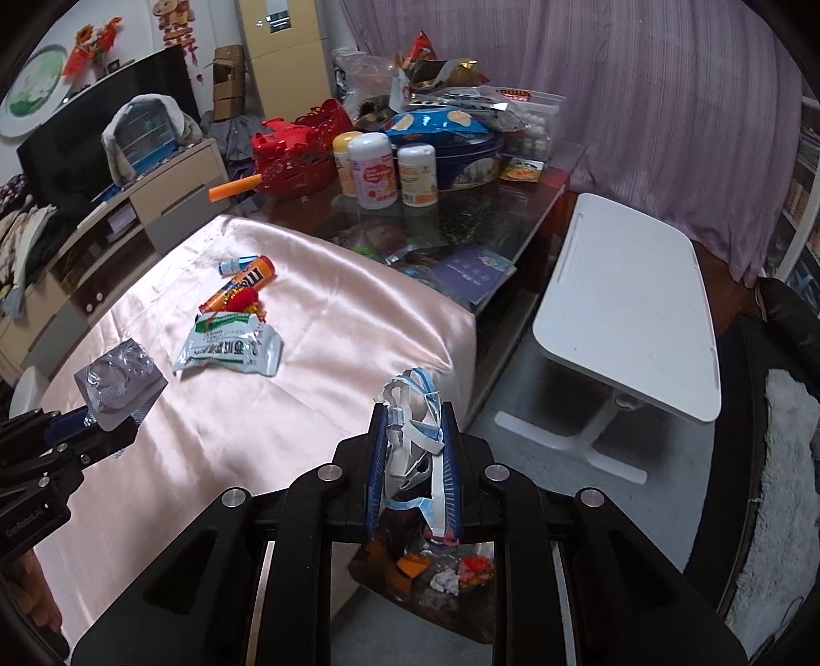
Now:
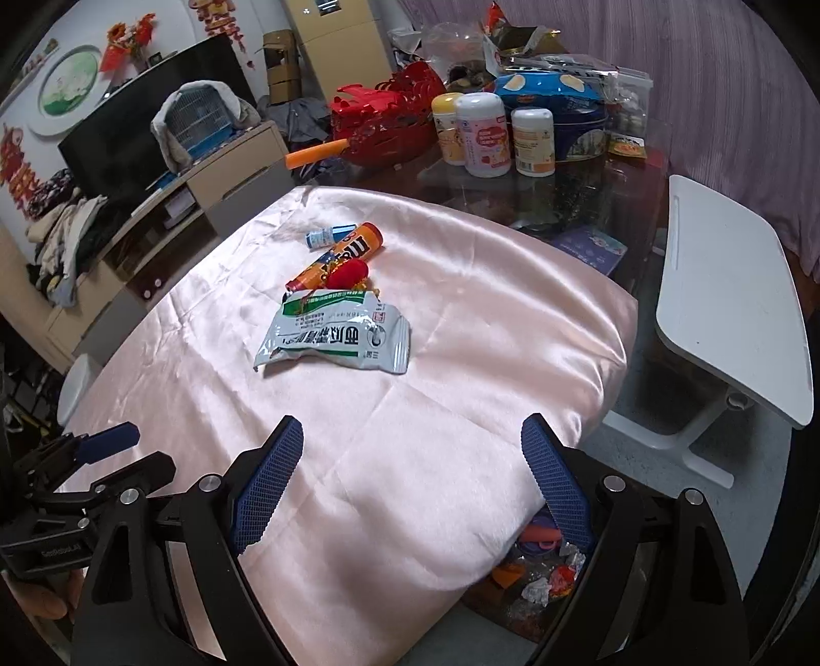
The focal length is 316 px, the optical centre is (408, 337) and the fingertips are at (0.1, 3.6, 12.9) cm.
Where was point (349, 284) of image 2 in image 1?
[242, 307]
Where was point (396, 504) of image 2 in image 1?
[261, 469]
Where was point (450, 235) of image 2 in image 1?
[323, 267]
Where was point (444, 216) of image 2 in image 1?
[322, 250]
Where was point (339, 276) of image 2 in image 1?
[235, 301]
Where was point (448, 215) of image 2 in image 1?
[325, 249]
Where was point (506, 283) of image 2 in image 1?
[359, 306]
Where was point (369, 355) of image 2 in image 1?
[251, 362]
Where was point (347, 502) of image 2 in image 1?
[230, 469]
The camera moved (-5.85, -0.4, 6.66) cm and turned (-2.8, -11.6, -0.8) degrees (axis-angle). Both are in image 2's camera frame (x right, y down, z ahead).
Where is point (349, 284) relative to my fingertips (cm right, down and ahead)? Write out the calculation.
Match in image 1: (242, 307)
Lens distortion: too large to triangulate
Estimated depth ≈ 24.4 cm
Right of the camera ≈ -4.7 cm
Down from the camera ≈ -4.2 cm
Offset = (right, down, depth) - fingertips = (-4.7, -4.2, 24.4) - (0.1, 3.6, 12.9) = (-4.8, -7.8, 11.5) cm
Would the fingertips close on that exact spot? no
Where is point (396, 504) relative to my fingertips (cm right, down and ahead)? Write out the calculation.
Match in image 1: (261, 469)
Lens distortion: too large to triangulate
Estimated depth ≈ 15.3 cm
Right of the camera ≈ -0.6 cm
Down from the camera ≈ 9.0 cm
Offset = (right, down, depth) - fingertips = (-0.6, 9.0, 15.3) - (0.1, 3.6, 12.9) = (-0.7, 5.4, 2.4) cm
Would the fingertips close on that exact spot? no
